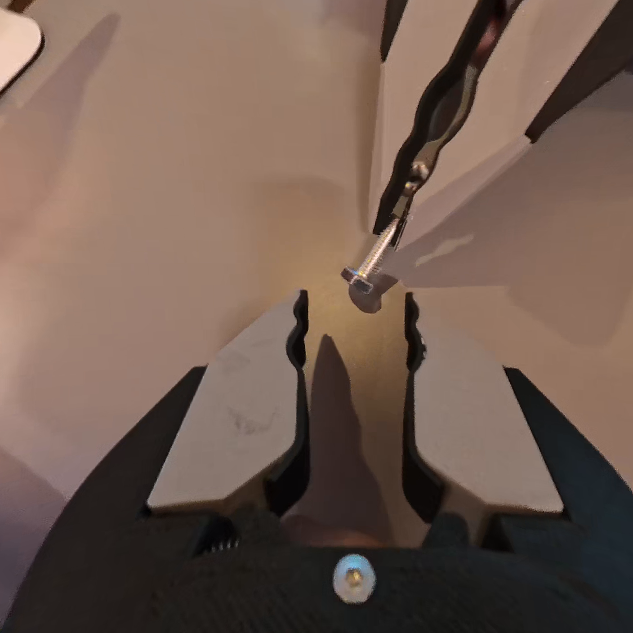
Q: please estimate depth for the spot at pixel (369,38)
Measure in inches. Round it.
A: Approximately 9 inches
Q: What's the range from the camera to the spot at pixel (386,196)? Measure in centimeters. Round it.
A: Approximately 15 centimeters
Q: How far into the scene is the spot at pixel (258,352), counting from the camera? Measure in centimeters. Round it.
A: Approximately 10 centimeters
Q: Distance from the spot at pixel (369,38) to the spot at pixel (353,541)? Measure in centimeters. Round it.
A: Approximately 29 centimeters
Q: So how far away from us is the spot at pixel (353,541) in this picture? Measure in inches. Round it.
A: Approximately 6 inches
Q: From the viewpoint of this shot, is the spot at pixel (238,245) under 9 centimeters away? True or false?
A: False
